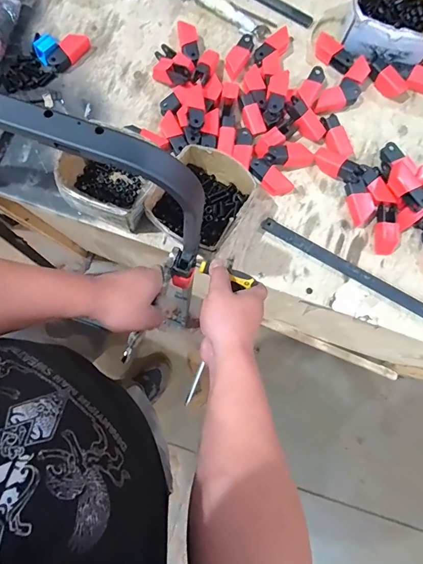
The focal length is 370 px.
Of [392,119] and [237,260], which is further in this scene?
[392,119]

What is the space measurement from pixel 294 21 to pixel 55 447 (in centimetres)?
85.3

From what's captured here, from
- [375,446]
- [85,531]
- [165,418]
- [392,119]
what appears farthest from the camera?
[375,446]

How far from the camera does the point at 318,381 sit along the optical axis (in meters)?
1.447

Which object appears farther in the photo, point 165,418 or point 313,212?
point 165,418

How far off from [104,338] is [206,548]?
88.0cm

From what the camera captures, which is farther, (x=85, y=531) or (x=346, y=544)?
(x=346, y=544)

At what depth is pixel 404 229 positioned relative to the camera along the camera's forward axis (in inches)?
26.76

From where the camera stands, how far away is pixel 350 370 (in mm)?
1428

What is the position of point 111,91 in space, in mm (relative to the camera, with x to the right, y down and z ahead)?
(-192, -366, 681)

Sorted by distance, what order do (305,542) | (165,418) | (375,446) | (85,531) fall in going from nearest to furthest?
1. (85,531)
2. (305,542)
3. (165,418)
4. (375,446)

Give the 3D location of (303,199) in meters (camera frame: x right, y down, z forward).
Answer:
(0.166, -0.153, 0.680)

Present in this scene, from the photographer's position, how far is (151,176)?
34.1cm

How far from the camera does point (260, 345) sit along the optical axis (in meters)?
1.422

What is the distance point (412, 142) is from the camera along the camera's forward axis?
72.0 cm

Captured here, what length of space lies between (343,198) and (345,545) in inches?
58.35

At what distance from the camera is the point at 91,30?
69.6 cm

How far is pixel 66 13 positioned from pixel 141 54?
0.583 feet

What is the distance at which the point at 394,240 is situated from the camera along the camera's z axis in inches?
25.91

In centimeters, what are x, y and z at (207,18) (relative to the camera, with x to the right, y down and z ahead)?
(-0.9, -53.7, 72.2)

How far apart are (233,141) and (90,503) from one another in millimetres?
576

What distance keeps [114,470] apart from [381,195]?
1.971 feet

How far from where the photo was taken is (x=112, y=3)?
0.708 meters
